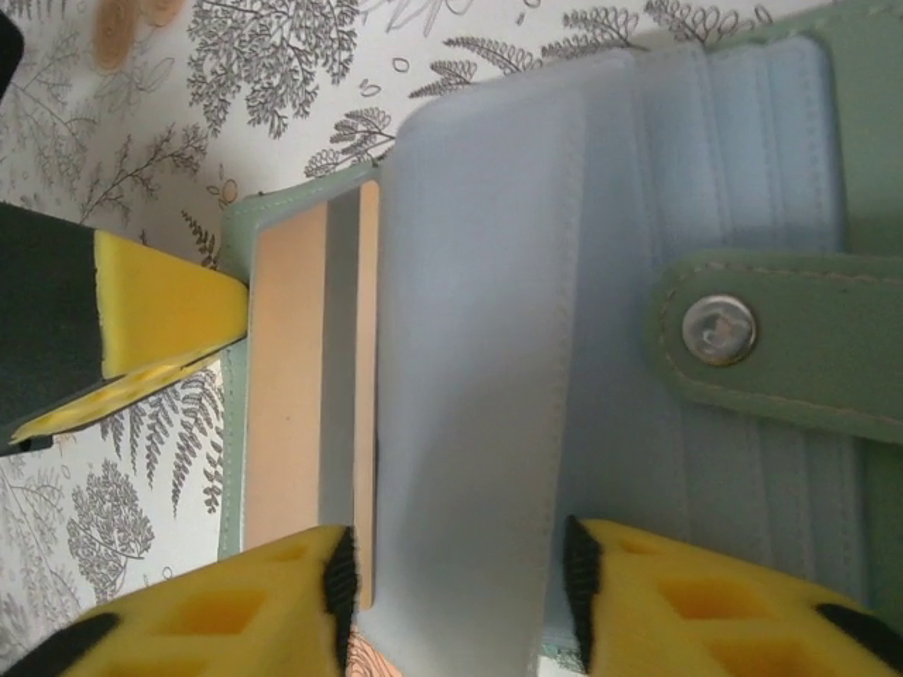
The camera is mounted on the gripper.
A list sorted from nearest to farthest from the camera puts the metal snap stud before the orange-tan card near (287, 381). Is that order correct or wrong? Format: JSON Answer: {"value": "correct"}
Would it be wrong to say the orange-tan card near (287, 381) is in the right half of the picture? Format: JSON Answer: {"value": "yes"}
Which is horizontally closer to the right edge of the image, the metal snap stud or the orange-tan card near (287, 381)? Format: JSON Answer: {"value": "the metal snap stud"}
